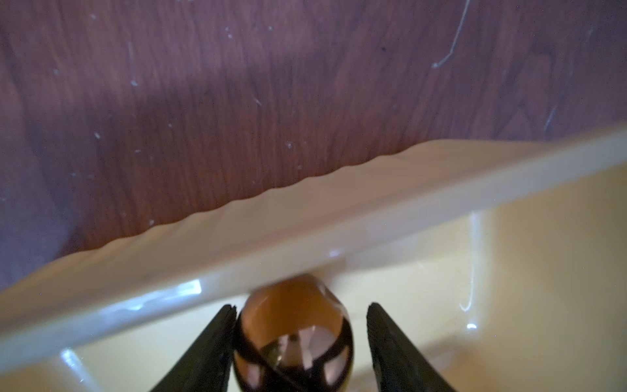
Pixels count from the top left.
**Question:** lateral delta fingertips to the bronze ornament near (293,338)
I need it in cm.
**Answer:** left 0.4 cm

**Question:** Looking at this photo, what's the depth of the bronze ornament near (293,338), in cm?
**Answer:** roughly 6.9 cm

